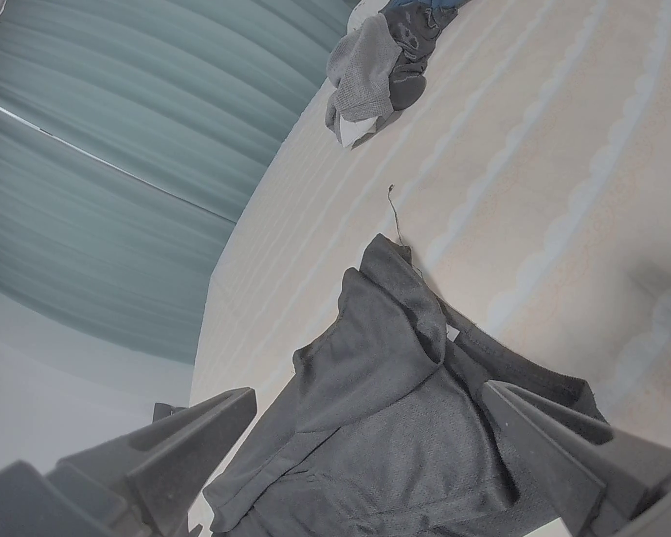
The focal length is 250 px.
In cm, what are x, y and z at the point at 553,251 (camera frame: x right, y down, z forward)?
(12.8, -0.9, 11.6)

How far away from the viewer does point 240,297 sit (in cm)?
66.3

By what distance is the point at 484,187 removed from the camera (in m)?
0.171

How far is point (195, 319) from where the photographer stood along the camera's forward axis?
197.9cm

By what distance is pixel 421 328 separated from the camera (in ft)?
0.527

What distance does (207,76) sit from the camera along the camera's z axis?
1.098 meters

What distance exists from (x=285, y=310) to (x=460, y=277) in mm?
286

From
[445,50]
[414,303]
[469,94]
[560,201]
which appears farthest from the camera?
[445,50]

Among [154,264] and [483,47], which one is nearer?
[483,47]

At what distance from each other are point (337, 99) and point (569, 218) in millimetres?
332

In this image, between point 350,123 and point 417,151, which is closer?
point 417,151

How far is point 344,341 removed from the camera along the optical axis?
221 mm

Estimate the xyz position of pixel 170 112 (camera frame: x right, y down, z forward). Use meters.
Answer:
(-0.953, -0.860, 1.147)

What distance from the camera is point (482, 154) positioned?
18.1 centimetres

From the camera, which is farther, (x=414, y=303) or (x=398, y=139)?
(x=398, y=139)

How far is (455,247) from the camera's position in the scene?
0.179m

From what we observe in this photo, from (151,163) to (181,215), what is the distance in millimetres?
382

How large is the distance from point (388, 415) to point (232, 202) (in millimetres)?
1645

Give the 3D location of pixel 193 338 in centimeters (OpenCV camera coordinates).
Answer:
(-127.9, 62.3, 208.5)

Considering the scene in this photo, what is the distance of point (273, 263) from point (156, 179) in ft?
4.503

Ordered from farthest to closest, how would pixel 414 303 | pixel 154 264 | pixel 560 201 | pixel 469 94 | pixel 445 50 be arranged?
pixel 154 264
pixel 445 50
pixel 469 94
pixel 414 303
pixel 560 201

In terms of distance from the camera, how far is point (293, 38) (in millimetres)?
1087

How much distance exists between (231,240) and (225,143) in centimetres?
59.2
